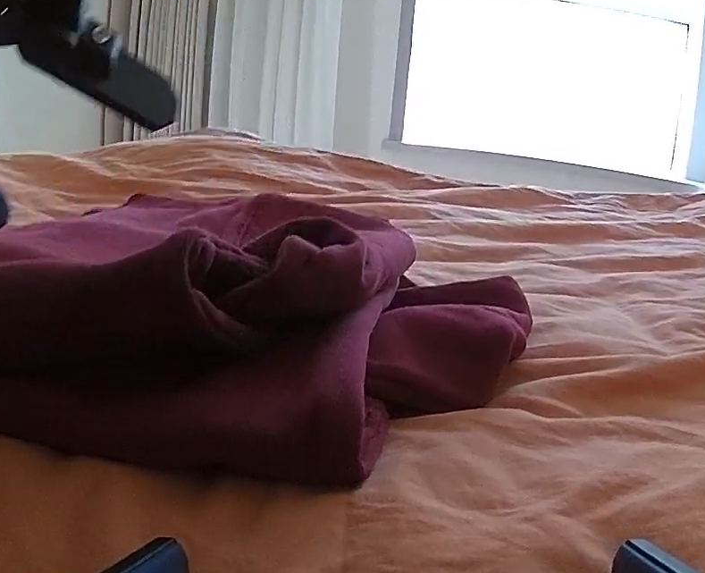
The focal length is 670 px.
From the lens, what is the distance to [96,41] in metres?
0.140

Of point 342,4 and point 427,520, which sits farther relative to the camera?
point 342,4

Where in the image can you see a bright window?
(565, 7)

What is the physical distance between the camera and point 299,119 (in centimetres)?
281.3

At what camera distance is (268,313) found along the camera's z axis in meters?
0.219

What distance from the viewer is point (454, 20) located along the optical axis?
124.38 inches

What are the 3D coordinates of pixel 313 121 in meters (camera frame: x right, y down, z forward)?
(-0.174, -0.717, 2.804)

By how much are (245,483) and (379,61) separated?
2.809 metres

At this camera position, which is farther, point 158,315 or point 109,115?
point 109,115

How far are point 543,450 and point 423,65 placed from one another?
3098 millimetres

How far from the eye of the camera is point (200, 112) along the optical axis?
9.468 ft

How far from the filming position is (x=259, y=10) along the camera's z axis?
2.755 m

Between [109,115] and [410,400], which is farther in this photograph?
[109,115]

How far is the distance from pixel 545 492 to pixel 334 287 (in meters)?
0.099

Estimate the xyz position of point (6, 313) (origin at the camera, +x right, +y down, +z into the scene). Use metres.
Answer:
(-0.109, 0.005, 0.189)

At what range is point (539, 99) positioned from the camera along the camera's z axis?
3149 mm

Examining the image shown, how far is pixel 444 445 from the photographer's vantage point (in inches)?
8.48

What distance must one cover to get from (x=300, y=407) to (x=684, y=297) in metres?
0.367
